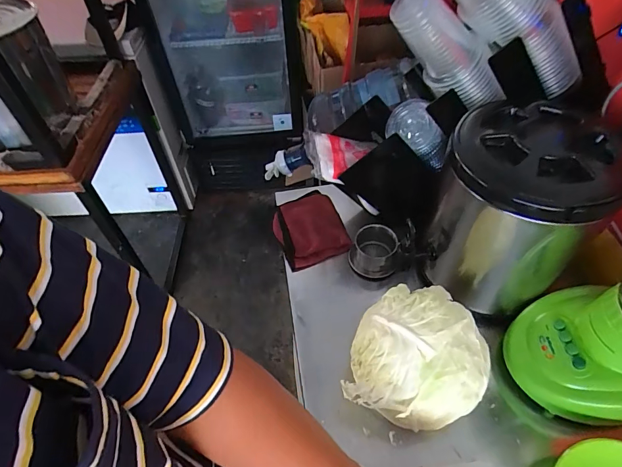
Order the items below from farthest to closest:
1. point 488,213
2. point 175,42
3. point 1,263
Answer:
point 175,42 > point 488,213 > point 1,263

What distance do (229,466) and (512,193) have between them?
0.42m

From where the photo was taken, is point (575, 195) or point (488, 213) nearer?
point (575, 195)

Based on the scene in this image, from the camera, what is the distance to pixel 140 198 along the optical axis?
5.780 feet

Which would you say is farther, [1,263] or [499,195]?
[499,195]

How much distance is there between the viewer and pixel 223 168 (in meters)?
1.77

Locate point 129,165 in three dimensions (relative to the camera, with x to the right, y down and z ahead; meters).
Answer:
(-0.784, -0.293, 1.624)

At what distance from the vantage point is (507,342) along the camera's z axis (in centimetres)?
58.4

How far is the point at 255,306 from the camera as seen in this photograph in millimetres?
1486

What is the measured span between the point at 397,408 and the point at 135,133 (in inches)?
56.99

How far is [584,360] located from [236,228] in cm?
148.1

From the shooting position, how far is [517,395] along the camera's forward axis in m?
0.59

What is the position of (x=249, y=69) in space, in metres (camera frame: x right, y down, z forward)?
(-0.262, -0.698, 1.603)

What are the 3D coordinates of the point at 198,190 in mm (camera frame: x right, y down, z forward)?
(-533, -205, 1791)

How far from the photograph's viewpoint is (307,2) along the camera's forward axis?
133.4 cm

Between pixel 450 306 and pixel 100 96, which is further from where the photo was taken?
pixel 100 96

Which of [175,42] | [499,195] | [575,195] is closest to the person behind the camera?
[575,195]

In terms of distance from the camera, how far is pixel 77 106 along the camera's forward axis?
40.24 inches

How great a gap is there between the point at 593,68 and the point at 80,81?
136.3 centimetres

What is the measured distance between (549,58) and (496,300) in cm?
35.8

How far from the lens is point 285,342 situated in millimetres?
1386

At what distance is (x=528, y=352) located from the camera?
541mm

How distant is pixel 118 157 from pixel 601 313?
167.7 cm
